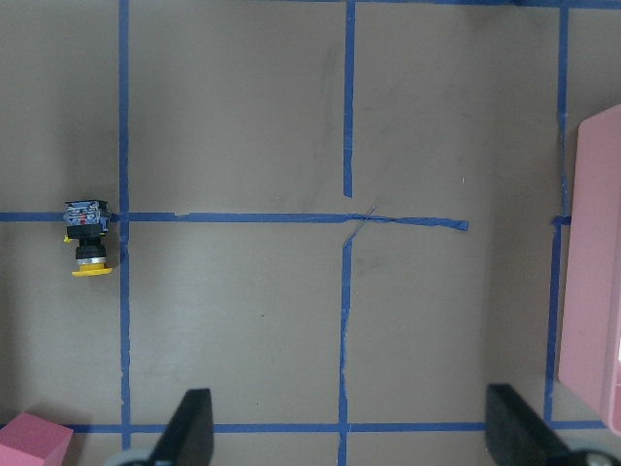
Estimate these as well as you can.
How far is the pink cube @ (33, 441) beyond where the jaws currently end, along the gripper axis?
Roughly 27.6 centimeters

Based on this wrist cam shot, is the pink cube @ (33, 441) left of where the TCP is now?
Yes

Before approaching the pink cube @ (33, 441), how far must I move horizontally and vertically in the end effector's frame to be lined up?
Left: 30.0 centimeters, then down: 18.4 centimeters

